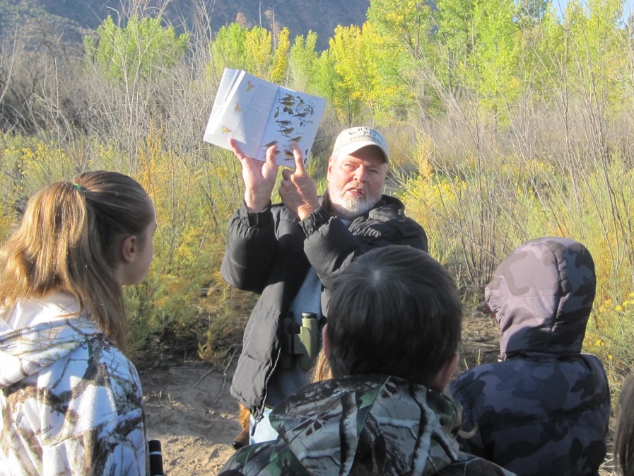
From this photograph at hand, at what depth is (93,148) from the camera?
21.3ft

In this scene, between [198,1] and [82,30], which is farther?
[82,30]

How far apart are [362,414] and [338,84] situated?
34.4 metres

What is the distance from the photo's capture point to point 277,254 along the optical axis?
249 centimetres

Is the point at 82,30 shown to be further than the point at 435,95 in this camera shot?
Yes

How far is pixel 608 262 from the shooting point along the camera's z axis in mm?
4703

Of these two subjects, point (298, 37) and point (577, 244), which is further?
point (298, 37)

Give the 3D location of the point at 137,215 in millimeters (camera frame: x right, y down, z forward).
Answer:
(-440, -57, 1640)

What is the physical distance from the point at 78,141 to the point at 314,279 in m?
5.12

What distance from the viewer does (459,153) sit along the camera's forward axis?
5842mm

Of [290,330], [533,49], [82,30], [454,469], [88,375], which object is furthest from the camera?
[82,30]

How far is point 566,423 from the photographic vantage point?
148cm

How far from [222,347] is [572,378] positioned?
3876 mm

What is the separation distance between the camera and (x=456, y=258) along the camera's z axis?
6.33 meters

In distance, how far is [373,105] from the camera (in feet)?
99.2

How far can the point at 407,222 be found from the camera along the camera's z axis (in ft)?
8.20

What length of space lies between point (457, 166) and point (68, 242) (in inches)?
188

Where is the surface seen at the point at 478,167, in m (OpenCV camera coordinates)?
(1.32, -0.58, 5.29)

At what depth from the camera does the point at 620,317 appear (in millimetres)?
4112

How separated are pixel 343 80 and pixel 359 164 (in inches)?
1310

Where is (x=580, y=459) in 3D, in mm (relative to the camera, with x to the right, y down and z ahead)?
(596, 500, 1478)

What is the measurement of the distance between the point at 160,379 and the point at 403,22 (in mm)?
26202

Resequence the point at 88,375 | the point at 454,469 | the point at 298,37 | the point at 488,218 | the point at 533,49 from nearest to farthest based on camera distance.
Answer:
the point at 454,469, the point at 88,375, the point at 533,49, the point at 488,218, the point at 298,37
